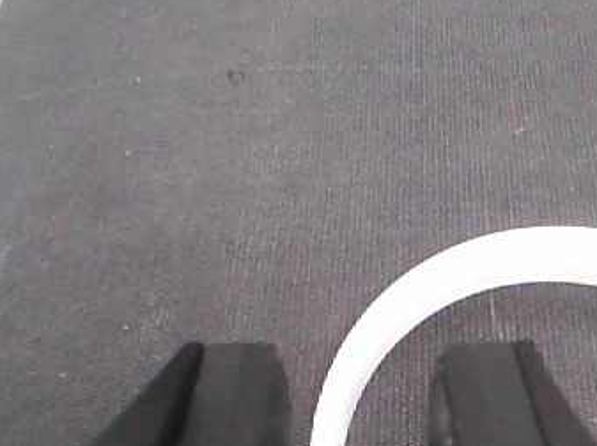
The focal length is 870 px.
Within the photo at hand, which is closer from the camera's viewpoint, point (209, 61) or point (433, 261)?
point (433, 261)

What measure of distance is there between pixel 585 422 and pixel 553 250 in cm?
5.8

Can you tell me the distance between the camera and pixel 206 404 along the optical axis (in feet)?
0.314

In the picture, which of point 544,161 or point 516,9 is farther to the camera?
point 516,9

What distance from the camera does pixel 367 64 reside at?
0.398 meters

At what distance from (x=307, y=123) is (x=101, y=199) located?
9.2cm

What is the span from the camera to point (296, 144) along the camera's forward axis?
1.230 feet

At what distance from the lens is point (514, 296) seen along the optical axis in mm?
318

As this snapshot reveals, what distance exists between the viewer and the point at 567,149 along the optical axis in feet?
1.166

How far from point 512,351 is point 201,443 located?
36 millimetres

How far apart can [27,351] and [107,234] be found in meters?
0.054

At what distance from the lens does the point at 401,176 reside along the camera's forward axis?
14.08 inches

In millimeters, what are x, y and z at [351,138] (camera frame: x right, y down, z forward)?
(22, -36, 373)

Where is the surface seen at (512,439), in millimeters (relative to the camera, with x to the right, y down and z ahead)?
(21, 21, 86)

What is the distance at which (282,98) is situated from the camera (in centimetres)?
39.2

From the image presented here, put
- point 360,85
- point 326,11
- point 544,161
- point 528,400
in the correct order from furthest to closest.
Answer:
1. point 326,11
2. point 360,85
3. point 544,161
4. point 528,400

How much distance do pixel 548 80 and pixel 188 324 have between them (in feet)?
0.613

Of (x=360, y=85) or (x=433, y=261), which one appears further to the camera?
(x=360, y=85)

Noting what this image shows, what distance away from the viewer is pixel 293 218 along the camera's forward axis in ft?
1.155

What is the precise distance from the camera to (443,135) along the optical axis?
1.206 ft

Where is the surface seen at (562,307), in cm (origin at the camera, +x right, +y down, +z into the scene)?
(9.4, 3.0, 31.3)

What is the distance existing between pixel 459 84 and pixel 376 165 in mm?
59

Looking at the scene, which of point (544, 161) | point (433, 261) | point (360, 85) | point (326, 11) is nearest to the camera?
point (433, 261)
